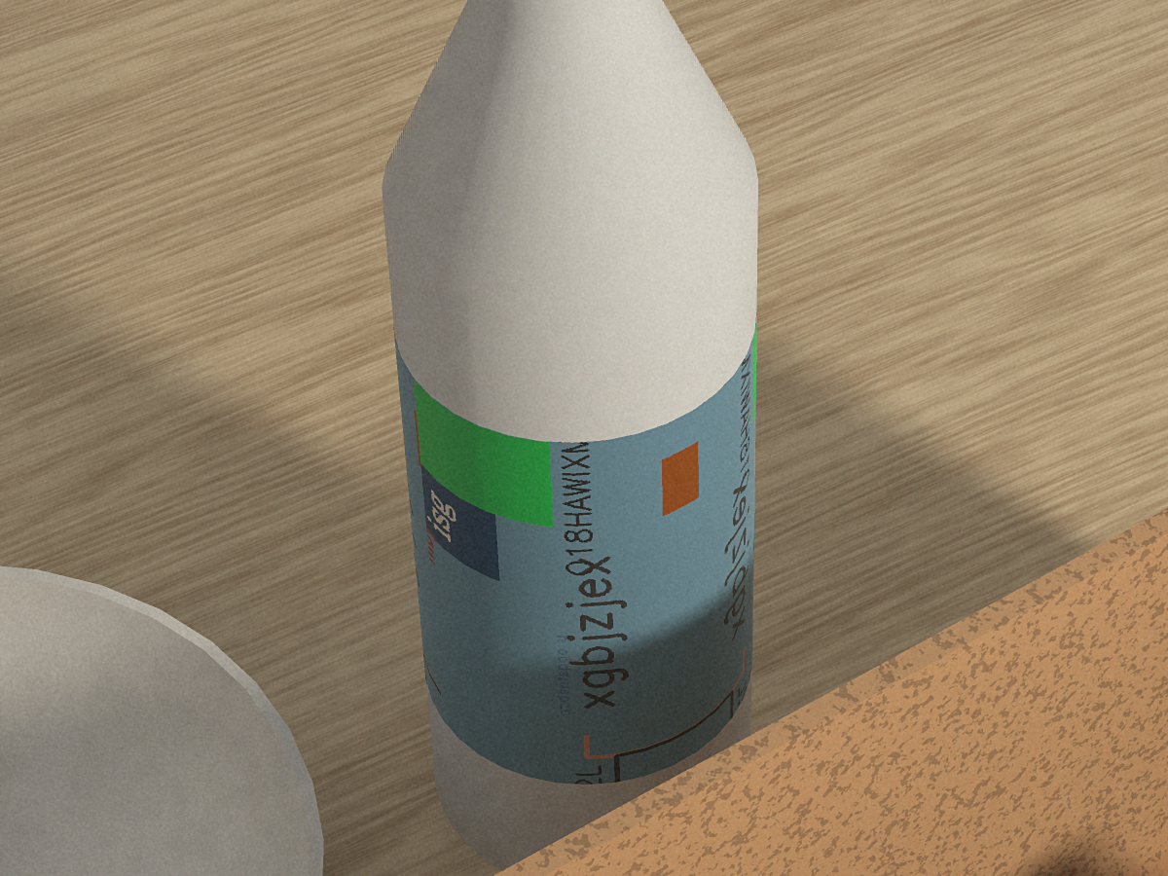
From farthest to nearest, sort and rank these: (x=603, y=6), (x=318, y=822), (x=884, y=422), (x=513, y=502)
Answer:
(x=884, y=422) > (x=318, y=822) > (x=513, y=502) > (x=603, y=6)

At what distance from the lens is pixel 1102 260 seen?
0.951m

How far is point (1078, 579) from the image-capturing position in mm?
709

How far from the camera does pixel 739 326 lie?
0.704 metres

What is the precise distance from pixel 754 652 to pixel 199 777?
143 mm

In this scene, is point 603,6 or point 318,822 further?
point 318,822

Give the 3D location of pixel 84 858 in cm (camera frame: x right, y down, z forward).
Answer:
(-11.7, 9.8, 81.1)

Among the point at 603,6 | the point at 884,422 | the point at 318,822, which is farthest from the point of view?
the point at 884,422

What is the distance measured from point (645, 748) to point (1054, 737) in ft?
0.301

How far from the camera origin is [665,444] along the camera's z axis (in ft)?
2.314

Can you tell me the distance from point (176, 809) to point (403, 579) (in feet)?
0.324

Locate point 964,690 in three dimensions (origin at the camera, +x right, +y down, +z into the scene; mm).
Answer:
(78, 52, 709)

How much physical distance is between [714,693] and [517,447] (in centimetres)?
10.1

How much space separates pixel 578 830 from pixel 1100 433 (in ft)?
0.932

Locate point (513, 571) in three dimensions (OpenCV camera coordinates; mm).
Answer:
(-15, 28, 730)

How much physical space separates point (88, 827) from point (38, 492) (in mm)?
118

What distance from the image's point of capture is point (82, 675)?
2.700 ft

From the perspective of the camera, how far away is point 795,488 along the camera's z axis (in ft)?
2.933

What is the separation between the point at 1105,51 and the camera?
1013mm

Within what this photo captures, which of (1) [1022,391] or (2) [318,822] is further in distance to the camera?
(1) [1022,391]

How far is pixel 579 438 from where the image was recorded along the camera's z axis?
69.8cm

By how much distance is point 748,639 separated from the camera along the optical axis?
785 mm

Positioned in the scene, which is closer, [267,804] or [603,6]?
[603,6]
